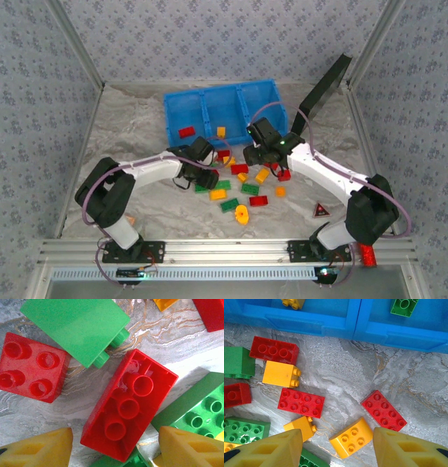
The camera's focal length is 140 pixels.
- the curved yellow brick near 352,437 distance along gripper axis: 71 mm
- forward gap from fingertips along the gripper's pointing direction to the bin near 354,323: 104 mm
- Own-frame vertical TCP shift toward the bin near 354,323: up
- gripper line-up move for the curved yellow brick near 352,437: right by 21 mm / down by 79 mm
